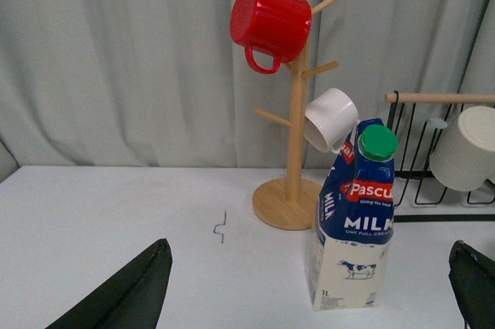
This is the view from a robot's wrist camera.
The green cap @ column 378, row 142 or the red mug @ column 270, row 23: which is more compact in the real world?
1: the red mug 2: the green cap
2
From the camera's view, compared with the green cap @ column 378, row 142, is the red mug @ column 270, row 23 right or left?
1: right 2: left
2
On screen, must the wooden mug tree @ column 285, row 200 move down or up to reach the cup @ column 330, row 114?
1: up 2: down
1
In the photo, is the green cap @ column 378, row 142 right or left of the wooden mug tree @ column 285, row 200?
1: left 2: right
2
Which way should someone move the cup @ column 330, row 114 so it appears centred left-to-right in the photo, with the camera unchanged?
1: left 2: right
1
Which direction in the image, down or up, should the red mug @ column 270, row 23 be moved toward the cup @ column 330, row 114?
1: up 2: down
2
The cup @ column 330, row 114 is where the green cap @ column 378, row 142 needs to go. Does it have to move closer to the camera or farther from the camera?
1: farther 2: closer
1
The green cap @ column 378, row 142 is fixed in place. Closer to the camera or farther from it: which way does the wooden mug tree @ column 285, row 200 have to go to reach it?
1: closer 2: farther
1
